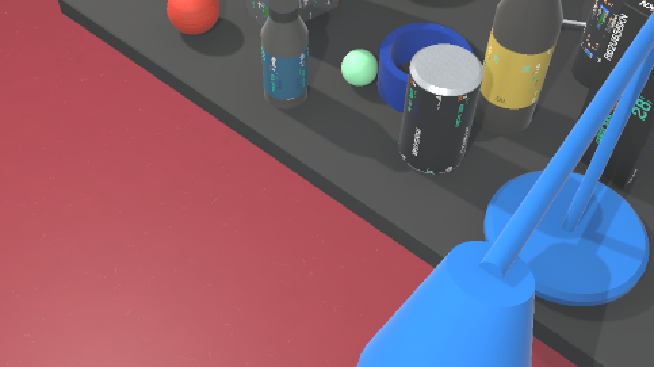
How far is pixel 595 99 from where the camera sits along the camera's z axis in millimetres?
486

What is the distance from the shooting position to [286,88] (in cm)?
85.8

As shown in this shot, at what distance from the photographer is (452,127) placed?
77.6cm

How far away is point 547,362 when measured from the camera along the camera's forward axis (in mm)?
1671

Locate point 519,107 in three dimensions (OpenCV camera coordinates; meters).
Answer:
(0.190, -0.076, 0.835)

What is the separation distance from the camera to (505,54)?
2.577ft

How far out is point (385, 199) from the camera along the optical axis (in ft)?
2.673

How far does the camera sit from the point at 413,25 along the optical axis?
2.939 ft

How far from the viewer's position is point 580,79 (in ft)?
2.989

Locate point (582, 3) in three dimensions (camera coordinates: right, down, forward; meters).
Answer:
(0.300, -0.214, 0.993)

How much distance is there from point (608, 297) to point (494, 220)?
11.5 centimetres

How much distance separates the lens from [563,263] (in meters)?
0.756

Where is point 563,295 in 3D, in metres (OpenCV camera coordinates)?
(0.203, 0.096, 0.740)

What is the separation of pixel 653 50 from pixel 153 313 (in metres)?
1.274
